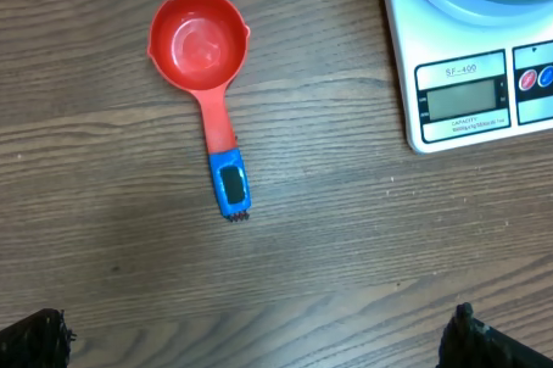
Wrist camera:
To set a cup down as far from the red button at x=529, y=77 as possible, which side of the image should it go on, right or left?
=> Left.
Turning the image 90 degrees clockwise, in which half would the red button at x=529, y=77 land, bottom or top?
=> Bottom.
